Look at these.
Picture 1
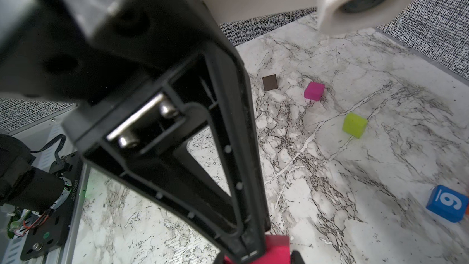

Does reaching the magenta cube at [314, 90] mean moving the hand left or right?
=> right
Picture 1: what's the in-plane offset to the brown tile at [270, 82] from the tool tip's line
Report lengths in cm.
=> right by 2.6 cm; up by 3.9 cm
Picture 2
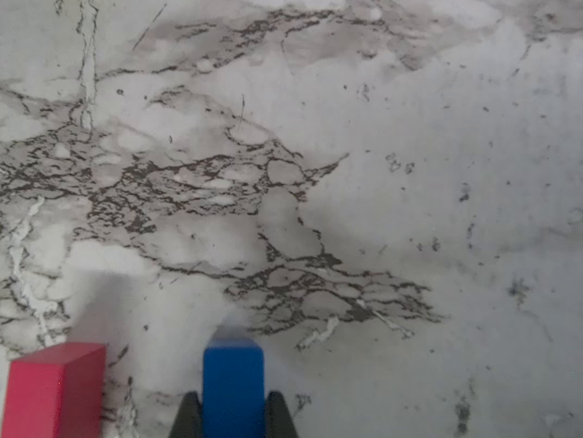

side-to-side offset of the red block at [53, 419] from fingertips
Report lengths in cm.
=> left by 4.4 cm
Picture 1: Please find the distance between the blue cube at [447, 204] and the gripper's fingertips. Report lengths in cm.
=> approx. 25.6 cm
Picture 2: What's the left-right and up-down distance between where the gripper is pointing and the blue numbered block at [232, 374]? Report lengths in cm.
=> left by 0.0 cm; up by 1.4 cm
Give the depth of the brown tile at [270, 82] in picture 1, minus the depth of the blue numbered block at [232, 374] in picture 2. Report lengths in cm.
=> 31.4 cm
